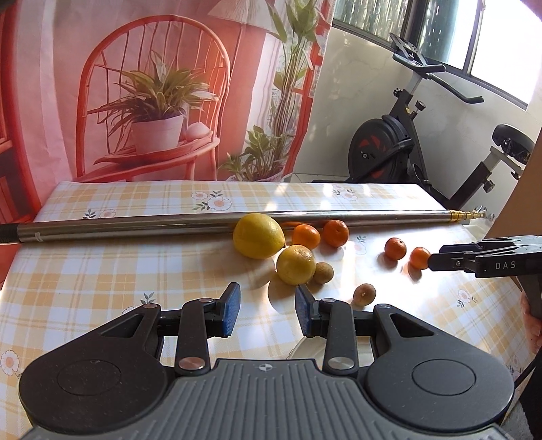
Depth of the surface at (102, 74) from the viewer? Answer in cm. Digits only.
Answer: 34.3
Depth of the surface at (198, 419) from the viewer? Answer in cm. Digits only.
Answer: 4.1
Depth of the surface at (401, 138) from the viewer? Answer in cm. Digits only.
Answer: 108.0
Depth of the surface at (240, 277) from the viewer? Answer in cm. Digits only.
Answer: 29.4
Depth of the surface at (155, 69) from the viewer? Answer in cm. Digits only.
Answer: 42.5
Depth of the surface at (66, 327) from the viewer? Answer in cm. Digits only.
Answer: 18.7
